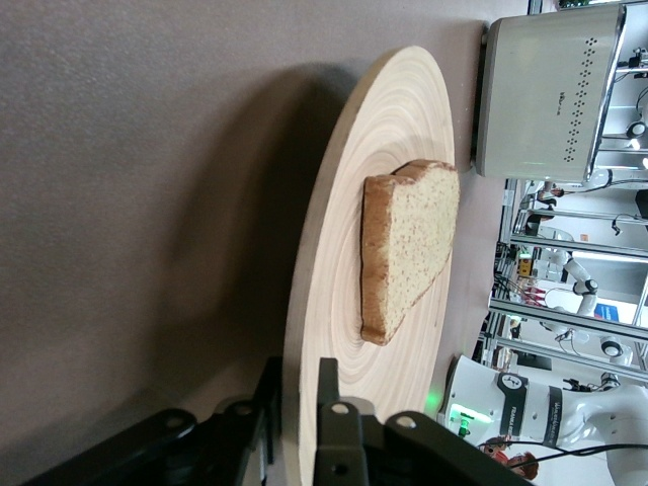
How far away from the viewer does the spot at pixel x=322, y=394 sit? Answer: About 5.1 inches.
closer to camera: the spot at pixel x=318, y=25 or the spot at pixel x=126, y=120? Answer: The spot at pixel x=126, y=120.
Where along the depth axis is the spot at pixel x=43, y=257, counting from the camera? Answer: About 4.1 inches.
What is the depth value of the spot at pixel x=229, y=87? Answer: About 6.1 inches.
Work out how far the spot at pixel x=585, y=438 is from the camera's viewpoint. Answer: About 28.7 inches.
